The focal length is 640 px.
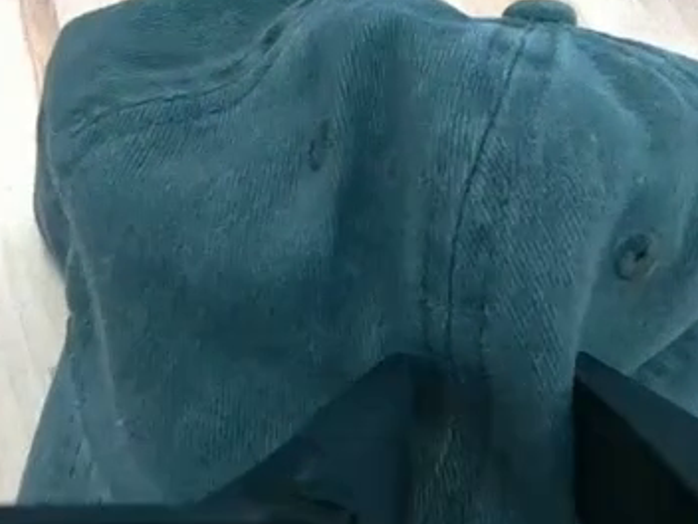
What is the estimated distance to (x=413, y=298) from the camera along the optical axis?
0.303 feet

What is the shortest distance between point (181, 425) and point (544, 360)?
0.207 feet

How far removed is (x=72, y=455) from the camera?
0.456 ft

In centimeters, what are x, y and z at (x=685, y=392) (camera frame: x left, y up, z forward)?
(-5.9, -2.3, 10.6)

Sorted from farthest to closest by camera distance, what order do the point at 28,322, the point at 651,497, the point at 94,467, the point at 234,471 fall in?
the point at 28,322 → the point at 94,467 → the point at 234,471 → the point at 651,497

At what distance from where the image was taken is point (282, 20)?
119mm

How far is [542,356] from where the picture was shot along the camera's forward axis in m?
0.084

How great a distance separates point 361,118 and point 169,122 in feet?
0.126

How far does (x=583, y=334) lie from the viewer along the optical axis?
0.094 m

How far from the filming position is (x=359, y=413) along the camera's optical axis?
3.14 inches

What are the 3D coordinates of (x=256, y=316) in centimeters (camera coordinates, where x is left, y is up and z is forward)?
(1.5, -0.9, 10.7)

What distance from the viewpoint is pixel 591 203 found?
84mm

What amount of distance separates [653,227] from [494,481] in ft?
0.146

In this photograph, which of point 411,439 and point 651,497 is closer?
point 651,497

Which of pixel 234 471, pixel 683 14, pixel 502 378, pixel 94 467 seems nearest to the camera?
pixel 502 378

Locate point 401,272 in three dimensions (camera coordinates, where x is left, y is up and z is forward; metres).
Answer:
(-0.008, -0.002, 0.094)

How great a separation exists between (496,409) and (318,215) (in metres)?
0.041

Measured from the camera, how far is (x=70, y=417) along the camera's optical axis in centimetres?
14.3

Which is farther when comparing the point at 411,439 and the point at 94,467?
the point at 94,467

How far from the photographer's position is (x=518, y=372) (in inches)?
3.36

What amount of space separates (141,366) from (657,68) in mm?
100

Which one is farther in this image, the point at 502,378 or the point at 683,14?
the point at 683,14

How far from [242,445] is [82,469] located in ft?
0.155
